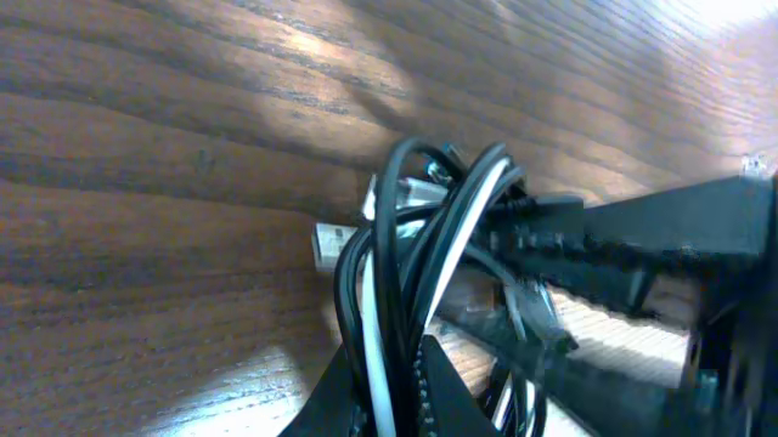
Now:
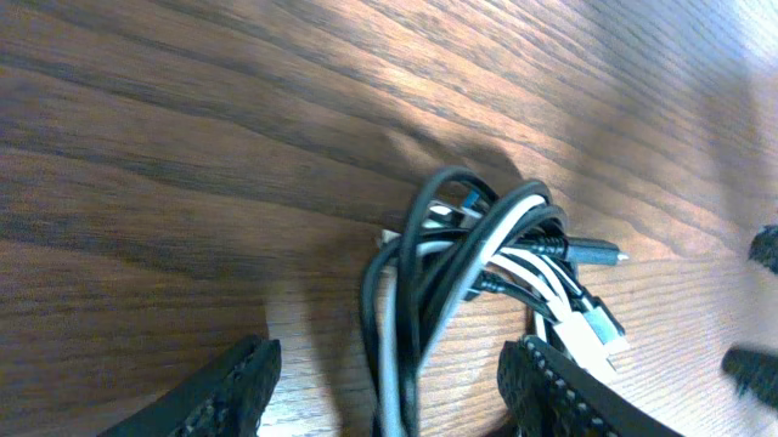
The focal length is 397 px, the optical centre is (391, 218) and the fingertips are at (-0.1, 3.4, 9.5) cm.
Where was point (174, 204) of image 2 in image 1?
[31, 206]
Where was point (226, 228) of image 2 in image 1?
[104, 229]
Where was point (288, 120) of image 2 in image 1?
[173, 100]
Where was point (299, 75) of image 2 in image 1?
[183, 48]
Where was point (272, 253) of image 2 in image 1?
[168, 252]
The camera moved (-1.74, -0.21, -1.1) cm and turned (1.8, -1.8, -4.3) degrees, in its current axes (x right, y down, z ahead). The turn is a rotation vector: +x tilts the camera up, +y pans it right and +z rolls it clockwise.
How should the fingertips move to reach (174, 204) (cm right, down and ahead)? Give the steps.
Same point in image 1: (31, 206)
Lens distortion: small
Corrected for the turn = (31, 206) rotated by (-1.8, 1.8, 4.3) degrees = (55, 193)
Shift in x = 55 - 174 = -119 px
Pixels from centre = 55 - 391 = -336 px
Depth = (focal length * move right - pixels from centre * move ahead) / shift = (397 * (-1.74) - (-336) * (-1.1)) / (-119) = (-690.78 - 369.6) / (-119) = -1060.38 / (-119) = 8.9 cm
Right of the camera = (x - centre x) * depth / focal length = (174 - 391) * 8.9 / 397 = -4.9 cm
Down from the camera = (y - centre y) * depth / focal length = (204 - 218) * 8.9 / 397 = -0.3 cm
From the fingertips = (right, down, depth) - fingertips = (-4.9, -0.3, 8.9) - (-0.1, 3.4, 9.5) = (-4.8, -3.7, -0.6) cm
Between the fingers? no
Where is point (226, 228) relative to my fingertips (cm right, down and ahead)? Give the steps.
Same point in image 1: (104, 229)
Lens distortion: small
Corrected for the turn = (104, 229) rotated by (-1.8, 1.8, 4.3) degrees = (122, 220)
Shift in x = 122 - 226 = -104 px
Pixels from centre = 122 - 391 = -269 px
Depth = (focal length * move right - pixels from centre * move ahead) / shift = (397 * (-1.74) - (-269) * (-1.1)) / (-104) = (-690.78 - 295.9) / (-104) = -986.68 / (-104) = 9.5 cm
Right of the camera = (x - centre x) * depth / focal length = (226 - 391) * 9.5 / 397 = -3.9 cm
Down from the camera = (y - centre y) * depth / focal length = (228 - 218) * 9.5 / 397 = 0.2 cm
From the fingertips = (right, down, depth) - fingertips = (-3.9, 0.2, 9.5) - (-0.1, 3.4, 9.5) = (-3.8, -3.2, 0.0) cm
Between the fingers? no
